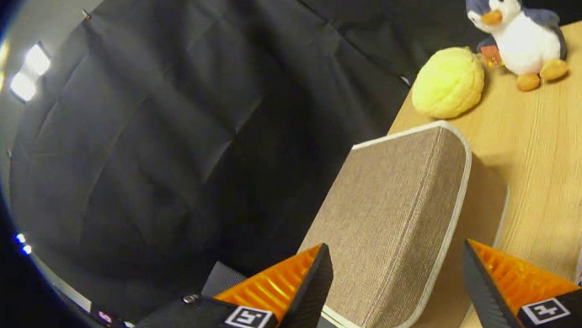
How much depth separates the penguin @ x=521, y=34 from the yellow ball @ x=448, y=83? Tell me briefly. -> 14.1 centimetres behind.
How much depth separates the surface at x=448, y=271 from the surface at x=394, y=62? Tell me briefly. -> 72.5 centimetres behind.
How much depth separates the box @ x=391, y=220 from the surface at x=520, y=141? Tell me briefly. -> 6.3 centimetres behind.
How much depth separates the surface at x=458, y=51 from the surface at x=271, y=7? Tell me briefly. -> 49.1 centimetres behind.
